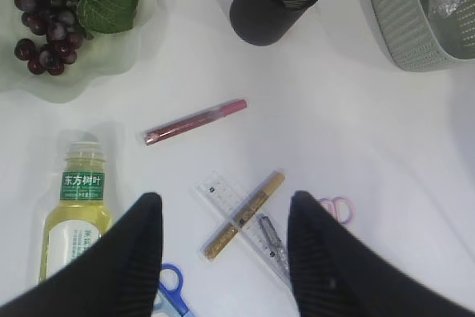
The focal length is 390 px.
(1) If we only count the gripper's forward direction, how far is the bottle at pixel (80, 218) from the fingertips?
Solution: About 20.8 centimetres
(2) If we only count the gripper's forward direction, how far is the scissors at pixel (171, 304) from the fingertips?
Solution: About 22.1 centimetres
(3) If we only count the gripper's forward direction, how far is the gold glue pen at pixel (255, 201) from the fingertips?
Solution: About 29.6 centimetres
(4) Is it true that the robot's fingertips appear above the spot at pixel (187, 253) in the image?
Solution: Yes
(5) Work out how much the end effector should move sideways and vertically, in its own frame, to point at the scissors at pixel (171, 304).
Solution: 5.4 centimetres to the left, 26.7 centimetres down
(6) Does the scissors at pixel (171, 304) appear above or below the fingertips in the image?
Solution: Below
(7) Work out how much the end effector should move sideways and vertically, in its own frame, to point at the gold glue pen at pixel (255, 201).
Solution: 3.8 centimetres to the right, 18.7 centimetres down
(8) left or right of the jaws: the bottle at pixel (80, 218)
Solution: Left
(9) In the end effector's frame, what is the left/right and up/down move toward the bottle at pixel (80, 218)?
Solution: 13.3 centimetres to the left, 14.9 centimetres down
